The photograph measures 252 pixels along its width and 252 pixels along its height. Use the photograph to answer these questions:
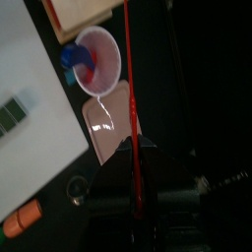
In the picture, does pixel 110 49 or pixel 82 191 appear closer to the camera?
pixel 110 49

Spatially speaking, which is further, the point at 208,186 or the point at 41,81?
the point at 208,186

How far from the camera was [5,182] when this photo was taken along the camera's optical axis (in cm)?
35.6

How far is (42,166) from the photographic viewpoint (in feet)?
1.28

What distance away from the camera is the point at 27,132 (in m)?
0.36

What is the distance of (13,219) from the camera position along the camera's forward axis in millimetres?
357

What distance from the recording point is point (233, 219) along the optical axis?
51.0 centimetres

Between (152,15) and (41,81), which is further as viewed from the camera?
(152,15)

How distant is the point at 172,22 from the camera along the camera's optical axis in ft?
1.62

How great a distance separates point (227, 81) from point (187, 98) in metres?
0.16

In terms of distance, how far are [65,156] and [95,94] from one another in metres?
0.18

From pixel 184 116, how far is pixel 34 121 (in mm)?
495

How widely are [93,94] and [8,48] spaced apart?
0.644 ft

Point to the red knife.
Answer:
(130, 94)

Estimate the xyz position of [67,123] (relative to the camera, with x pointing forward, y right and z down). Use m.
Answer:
(0.403, -0.156, -0.005)

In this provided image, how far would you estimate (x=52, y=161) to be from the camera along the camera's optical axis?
40.0 cm

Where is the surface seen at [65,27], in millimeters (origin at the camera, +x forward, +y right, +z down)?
(268, -108, -131)

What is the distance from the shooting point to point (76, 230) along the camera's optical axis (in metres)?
0.46
